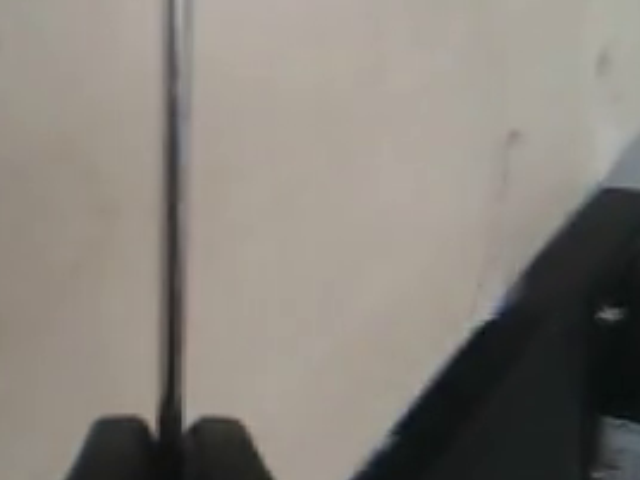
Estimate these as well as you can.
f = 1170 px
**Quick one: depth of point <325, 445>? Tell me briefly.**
Approximately 32.0 centimetres.

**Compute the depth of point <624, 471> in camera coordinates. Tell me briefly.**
That's 46.7 centimetres.

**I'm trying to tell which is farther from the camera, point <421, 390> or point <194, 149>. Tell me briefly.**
I think point <421, 390>.

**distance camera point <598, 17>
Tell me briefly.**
Estimated at 47.6 centimetres.

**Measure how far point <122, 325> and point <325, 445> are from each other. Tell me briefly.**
About 10.4 centimetres apart.

